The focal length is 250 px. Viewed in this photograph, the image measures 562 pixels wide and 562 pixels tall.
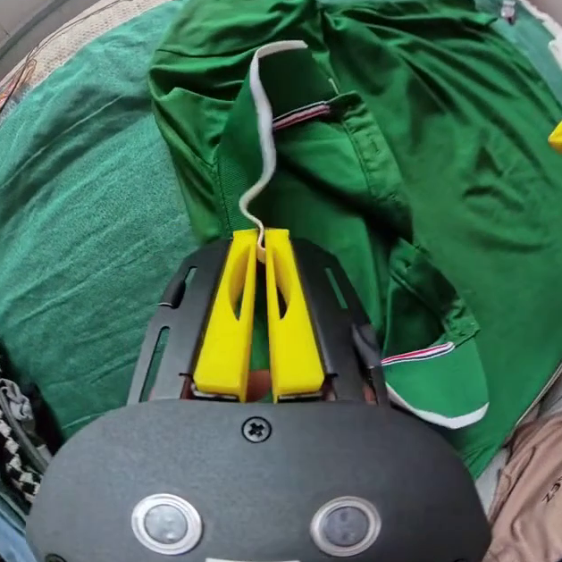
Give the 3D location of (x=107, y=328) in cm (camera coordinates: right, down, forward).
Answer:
(-19.0, 6.0, 23.9)

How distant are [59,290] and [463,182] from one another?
51.1 cm

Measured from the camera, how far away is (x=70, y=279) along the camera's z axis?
0.780ft

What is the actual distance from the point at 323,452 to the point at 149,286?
237 millimetres

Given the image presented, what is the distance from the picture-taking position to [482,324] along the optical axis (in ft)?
0.788

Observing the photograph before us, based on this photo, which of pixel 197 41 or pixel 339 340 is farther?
pixel 197 41

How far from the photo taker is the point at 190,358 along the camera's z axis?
7.1 cm

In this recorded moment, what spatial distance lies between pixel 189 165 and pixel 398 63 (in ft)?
0.976

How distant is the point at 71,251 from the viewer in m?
0.237

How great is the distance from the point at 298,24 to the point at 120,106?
0.262 meters

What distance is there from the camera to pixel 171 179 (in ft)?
0.767

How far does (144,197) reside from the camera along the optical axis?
0.234 meters

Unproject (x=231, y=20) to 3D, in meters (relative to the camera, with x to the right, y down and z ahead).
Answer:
(-0.063, -0.349, 0.216)

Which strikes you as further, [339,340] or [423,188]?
[423,188]

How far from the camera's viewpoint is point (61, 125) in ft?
0.718

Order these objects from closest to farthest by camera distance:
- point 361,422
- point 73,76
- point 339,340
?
point 361,422 < point 339,340 < point 73,76

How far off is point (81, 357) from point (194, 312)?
276 mm

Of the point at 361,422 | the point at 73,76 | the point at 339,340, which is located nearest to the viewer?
the point at 361,422

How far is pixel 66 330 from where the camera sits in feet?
0.786

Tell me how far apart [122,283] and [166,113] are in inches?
7.63

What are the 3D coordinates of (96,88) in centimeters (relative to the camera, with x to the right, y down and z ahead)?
(-25.3, -25.2, 21.6)

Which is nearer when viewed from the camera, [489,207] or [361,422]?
[361,422]

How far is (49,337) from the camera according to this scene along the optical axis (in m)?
0.240
